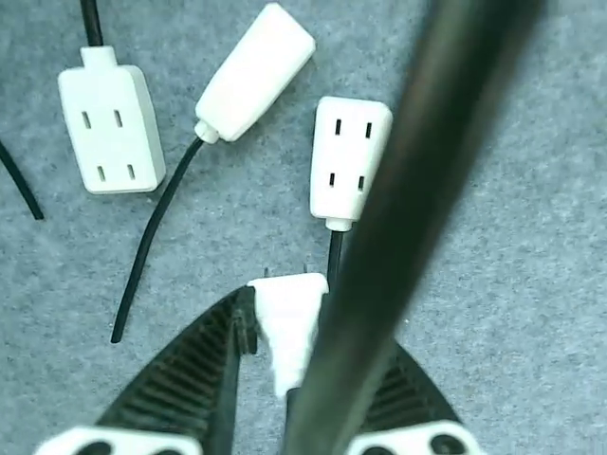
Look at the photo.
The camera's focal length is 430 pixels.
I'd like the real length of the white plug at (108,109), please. 56 millimetres.
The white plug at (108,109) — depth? 165 millimetres.
